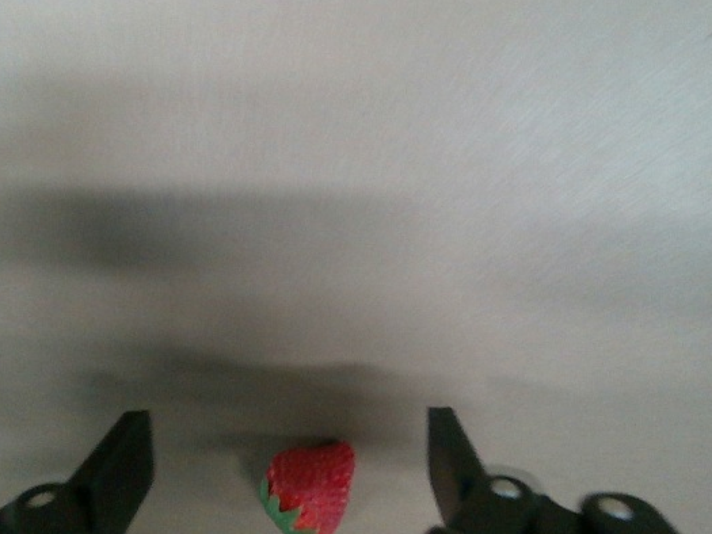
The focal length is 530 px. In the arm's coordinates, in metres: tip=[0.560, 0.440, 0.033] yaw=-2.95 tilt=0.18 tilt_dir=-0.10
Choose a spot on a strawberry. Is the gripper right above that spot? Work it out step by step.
Strawberry: pixel (308, 481)
Where the gripper would land: (309, 387)
Gap right in the picture: about 0.003 m
Gap up in the picture: about -0.025 m
Picture right, in the arm's axes = (cos(yaw), sin(yaw)) = (cos(-2.95), sin(-2.95)) = (-0.982, -0.190)
Picture up, in the arm's axes = (-sin(yaw), cos(yaw)) = (0.190, -0.982)
Move = gap right * picture right + gap up * picture up = 0.003 * (-0.982, -0.190) + (-0.025) * (0.190, -0.982) = (-0.008, 0.024) m
New position = tip + move = (0.560, 0.440) + (-0.008, 0.024) = (0.552, 0.464) m
Distance to move = sqrt((-0.008)^2 + 0.024^2) = 0.025 m
Lined up (within 0.02 m)? 0.025 >= 0.02, so no
